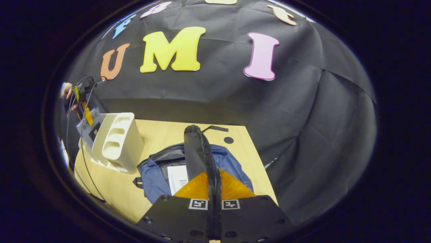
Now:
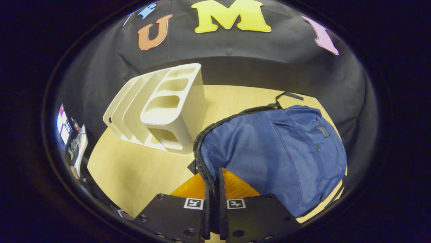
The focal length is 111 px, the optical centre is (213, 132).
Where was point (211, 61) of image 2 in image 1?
[149, 102]
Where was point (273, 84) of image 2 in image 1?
[199, 120]
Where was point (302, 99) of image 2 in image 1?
[227, 130]
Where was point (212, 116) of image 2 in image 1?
[147, 151]
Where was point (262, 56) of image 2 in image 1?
[188, 97]
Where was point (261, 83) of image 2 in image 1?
[189, 119]
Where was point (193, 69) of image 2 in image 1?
[129, 118]
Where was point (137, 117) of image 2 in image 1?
[100, 152]
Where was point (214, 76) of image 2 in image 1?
[152, 114]
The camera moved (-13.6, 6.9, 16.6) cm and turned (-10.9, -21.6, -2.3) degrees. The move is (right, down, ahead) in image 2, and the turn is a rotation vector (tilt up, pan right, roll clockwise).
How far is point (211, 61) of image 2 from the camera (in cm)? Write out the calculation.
Same point in image 1: (149, 102)
Lens distortion: too large to triangulate
Estimated depth ≈ 45.6 cm
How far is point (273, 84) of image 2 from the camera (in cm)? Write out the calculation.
Same point in image 1: (199, 120)
Lens distortion: too large to triangulate
Estimated depth ≈ 47.0 cm
